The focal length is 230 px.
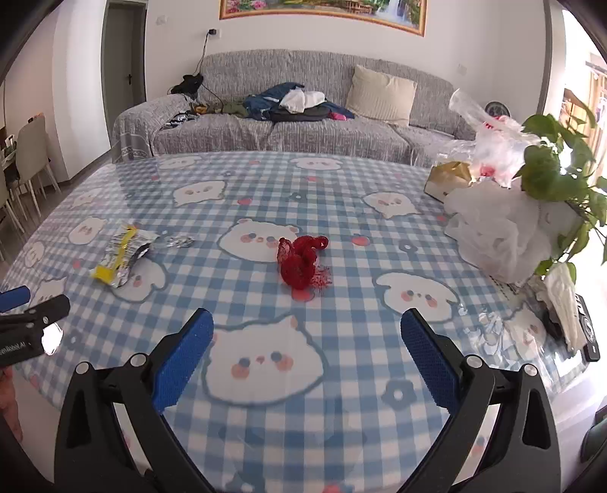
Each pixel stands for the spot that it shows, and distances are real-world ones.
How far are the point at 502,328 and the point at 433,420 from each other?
6.22 inches

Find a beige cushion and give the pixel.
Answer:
(381,94)

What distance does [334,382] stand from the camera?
0.17 meters

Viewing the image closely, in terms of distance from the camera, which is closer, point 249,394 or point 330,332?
point 249,394

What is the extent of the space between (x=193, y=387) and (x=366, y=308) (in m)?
0.18

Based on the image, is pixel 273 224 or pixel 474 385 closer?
pixel 474 385

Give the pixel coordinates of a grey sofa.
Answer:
[266, 125]

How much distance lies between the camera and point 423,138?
109.9 centimetres

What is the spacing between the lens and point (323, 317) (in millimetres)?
216

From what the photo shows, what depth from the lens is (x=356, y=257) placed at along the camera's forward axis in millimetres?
282

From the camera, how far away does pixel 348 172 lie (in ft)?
1.53

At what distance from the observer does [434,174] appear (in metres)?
0.41

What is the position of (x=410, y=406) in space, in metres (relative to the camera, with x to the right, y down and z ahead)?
(0.085, 0.135, 0.150)

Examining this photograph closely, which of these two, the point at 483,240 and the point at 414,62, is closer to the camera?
the point at 483,240

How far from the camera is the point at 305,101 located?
108.3cm

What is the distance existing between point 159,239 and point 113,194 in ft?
0.84

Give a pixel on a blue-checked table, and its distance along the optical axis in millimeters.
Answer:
[342,197], 387 millimeters

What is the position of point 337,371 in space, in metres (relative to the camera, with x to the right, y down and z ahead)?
(0.023, 0.105, 0.176)

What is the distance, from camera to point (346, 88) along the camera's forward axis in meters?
1.27

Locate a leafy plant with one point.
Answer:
[557, 170]

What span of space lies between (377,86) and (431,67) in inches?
26.66
